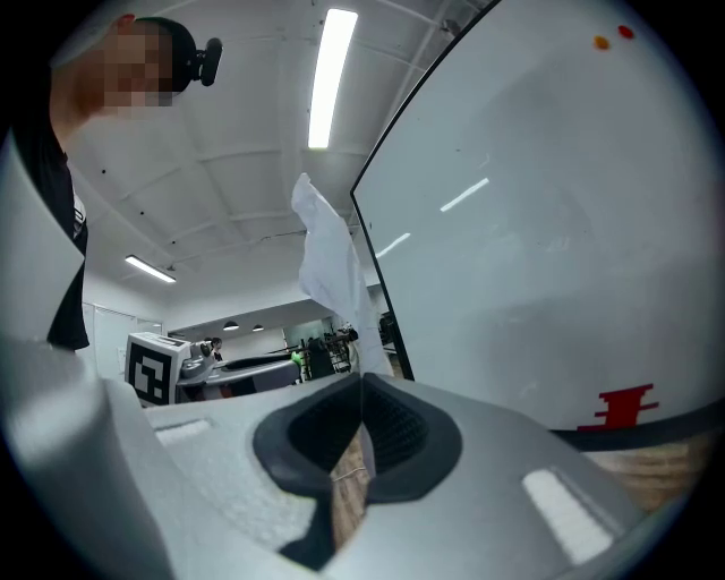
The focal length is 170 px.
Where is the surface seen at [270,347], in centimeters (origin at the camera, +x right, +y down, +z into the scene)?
(-313.2, 196.8, 516.2)

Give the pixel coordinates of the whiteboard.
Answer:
(543, 203)

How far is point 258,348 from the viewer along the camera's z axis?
5057 millimetres

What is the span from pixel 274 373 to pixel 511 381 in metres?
0.43

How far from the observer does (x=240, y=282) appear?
12.393 feet

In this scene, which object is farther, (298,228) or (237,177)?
(298,228)

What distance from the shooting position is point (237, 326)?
186.22 inches

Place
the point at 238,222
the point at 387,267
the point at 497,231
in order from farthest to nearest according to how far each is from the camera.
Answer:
the point at 238,222
the point at 387,267
the point at 497,231

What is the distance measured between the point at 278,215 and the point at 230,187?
1.11m

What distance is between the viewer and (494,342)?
29.8 cm

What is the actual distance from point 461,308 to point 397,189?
384 mm

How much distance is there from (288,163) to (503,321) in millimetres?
3283

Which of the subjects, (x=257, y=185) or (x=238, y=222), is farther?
(x=238, y=222)

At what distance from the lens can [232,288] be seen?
3702 mm

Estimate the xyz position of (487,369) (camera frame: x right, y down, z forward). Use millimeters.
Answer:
(279, 182, 312)

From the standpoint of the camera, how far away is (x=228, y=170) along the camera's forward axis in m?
2.03

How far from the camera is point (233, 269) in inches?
146.51

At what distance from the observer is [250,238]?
3.56 meters
